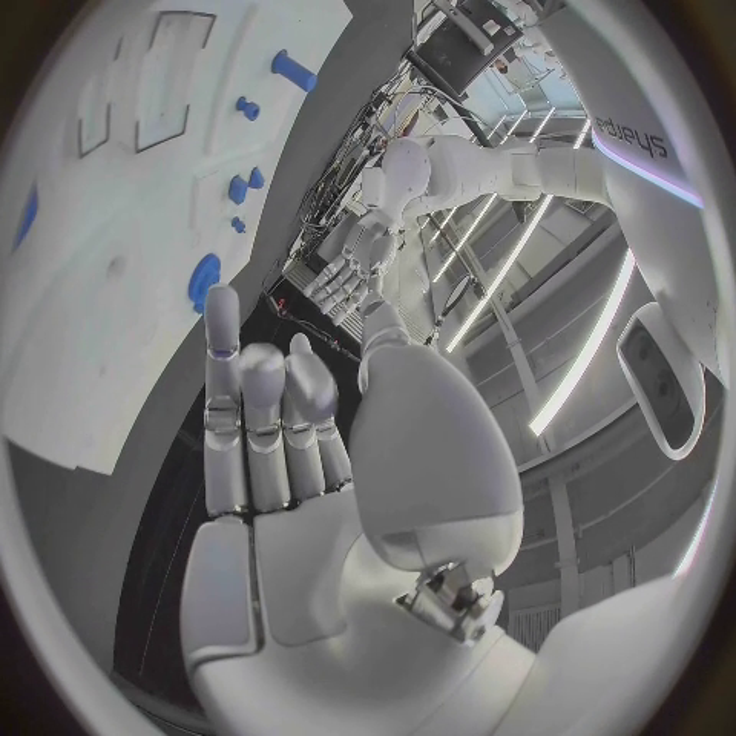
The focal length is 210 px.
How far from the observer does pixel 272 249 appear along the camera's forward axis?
538 millimetres

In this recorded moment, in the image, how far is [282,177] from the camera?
0.30 metres

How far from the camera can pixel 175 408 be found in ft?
1.11

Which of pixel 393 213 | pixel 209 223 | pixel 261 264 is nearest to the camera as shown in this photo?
pixel 209 223

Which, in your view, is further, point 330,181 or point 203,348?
point 330,181

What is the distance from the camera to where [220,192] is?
0.16 meters

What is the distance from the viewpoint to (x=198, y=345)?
0.34m

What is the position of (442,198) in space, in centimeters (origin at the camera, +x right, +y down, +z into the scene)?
(15.0, -25.1, 31.9)

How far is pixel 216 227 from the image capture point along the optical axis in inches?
7.89

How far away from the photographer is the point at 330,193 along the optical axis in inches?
25.65

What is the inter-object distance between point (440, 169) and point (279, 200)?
0.32 m

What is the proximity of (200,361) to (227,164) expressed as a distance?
1.203 ft

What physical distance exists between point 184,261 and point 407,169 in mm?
319

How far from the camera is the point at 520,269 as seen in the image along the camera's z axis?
2.61 m

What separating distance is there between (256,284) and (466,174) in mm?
612

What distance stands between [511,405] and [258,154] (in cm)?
276.9

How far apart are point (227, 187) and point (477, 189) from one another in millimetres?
419

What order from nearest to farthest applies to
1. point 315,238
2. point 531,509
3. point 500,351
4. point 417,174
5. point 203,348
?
1. point 417,174
2. point 203,348
3. point 315,238
4. point 531,509
5. point 500,351

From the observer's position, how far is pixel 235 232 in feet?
0.84

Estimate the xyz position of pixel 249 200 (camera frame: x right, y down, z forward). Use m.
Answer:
(-0.162, -0.193, 0.236)

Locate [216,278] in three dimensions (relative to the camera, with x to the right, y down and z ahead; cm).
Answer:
(-20.5, -10.1, 24.2)

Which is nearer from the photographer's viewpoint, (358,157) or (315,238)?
(358,157)

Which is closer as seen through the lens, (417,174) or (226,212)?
(226,212)
